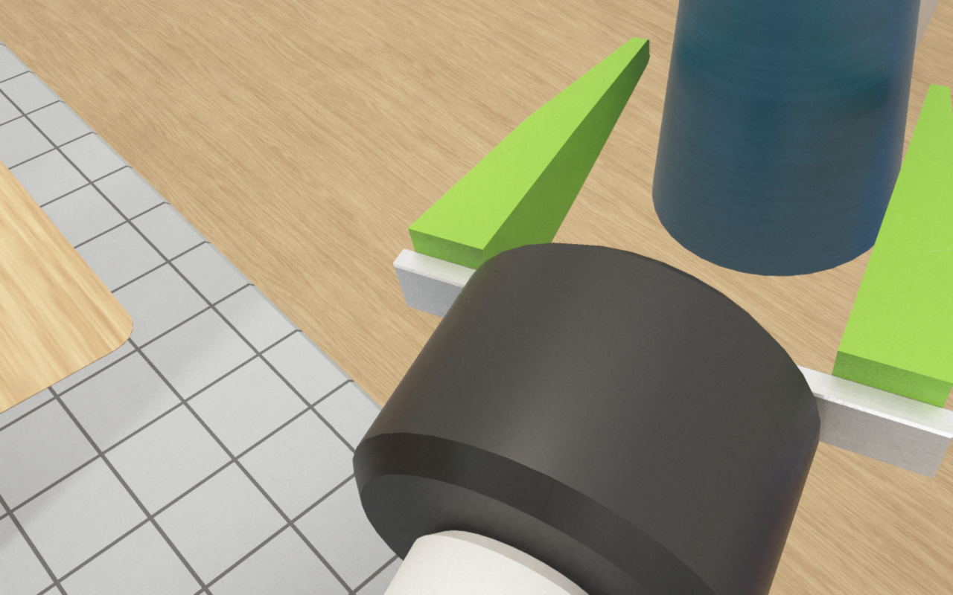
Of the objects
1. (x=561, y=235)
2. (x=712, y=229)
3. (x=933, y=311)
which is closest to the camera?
(x=933, y=311)

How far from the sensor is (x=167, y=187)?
4.337 ft

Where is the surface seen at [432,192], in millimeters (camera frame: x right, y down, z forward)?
(-66, -161, 1338)

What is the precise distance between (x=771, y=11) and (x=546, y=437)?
0.435 feet

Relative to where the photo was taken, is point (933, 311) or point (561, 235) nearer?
point (933, 311)

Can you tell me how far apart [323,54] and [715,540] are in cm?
153.7

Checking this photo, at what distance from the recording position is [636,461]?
0.441 ft

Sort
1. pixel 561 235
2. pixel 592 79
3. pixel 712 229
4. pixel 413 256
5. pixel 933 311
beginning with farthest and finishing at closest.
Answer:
pixel 561 235 > pixel 712 229 > pixel 592 79 > pixel 413 256 > pixel 933 311

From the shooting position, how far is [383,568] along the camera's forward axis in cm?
24.0

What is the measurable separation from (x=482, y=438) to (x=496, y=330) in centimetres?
2.3

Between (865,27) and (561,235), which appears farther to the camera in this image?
(561,235)

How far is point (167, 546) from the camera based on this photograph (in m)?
0.242

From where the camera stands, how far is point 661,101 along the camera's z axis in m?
1.515

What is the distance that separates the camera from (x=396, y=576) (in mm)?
154

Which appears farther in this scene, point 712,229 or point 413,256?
point 712,229

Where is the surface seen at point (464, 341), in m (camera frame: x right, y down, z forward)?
(-0.002, 0.008, 0.156)

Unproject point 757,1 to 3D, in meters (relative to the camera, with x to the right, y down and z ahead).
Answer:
(0.068, -0.071, 0.211)

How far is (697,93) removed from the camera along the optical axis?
24.1 cm

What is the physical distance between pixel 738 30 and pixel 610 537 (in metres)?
0.143

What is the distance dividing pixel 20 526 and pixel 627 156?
1260 mm

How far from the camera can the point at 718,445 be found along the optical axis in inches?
5.55

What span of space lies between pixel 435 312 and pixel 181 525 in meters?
0.099

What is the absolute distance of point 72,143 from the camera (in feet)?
1.152
